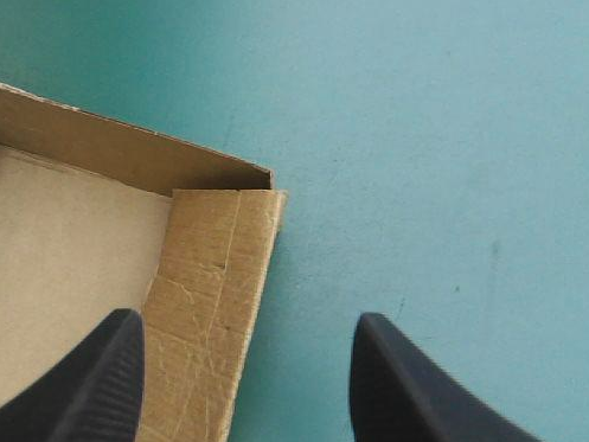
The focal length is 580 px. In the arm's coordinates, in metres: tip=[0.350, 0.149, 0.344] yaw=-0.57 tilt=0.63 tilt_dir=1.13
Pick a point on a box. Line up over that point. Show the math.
Box: pixel (82, 213)
Going straight down, the gripper lands at: (275, 354)
Offset right in the picture: about -0.131 m
Offset up in the picture: about 0.089 m
Picture right, in the arm's axes = (cos(yaw), sin(yaw)) = (cos(-0.57), sin(-0.57)) = (0.842, -0.540)
Picture up, in the arm's axes = (-sin(yaw), cos(yaw)) = (0.540, 0.842)
Move = offset right * picture right + offset up * picture up = -0.131 * (0.842, -0.540) + 0.089 * (0.540, 0.842) = (-0.062, 0.146) m
Goal = tip + move = (0.350, 0.149) + (-0.062, 0.146) = (0.288, 0.295) m
Distance to move = sqrt((-0.062)^2 + 0.146^2) = 0.159 m
Lined up before moving (within 0.02 m)? 0.159 >= 0.02, so no
